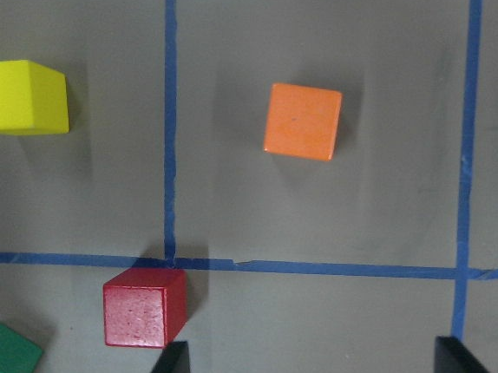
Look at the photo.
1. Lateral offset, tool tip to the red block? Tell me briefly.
Best guess: 11.2 centimetres to the left.
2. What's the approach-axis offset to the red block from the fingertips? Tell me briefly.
About 13.7 centimetres along the axis.
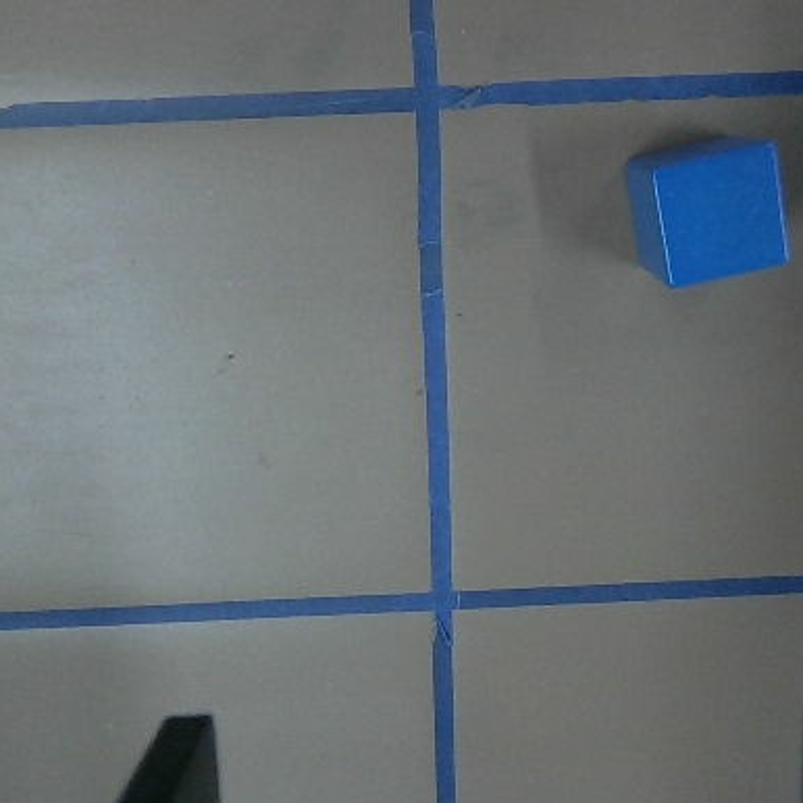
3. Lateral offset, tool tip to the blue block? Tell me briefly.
Best guess: 9.5 centimetres to the right.
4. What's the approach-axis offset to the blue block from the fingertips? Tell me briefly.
About 23.0 centimetres along the axis.
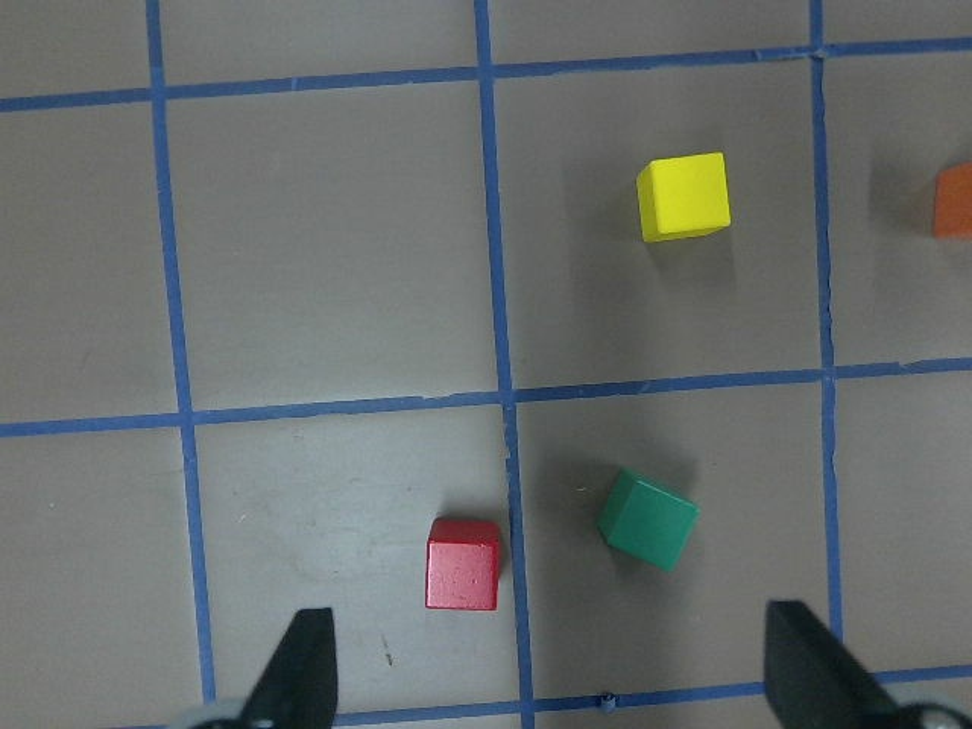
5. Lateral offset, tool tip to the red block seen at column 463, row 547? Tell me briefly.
Best guess: 3.3 centimetres to the left.
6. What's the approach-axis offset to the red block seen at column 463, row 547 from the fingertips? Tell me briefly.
About 30.7 centimetres along the axis.
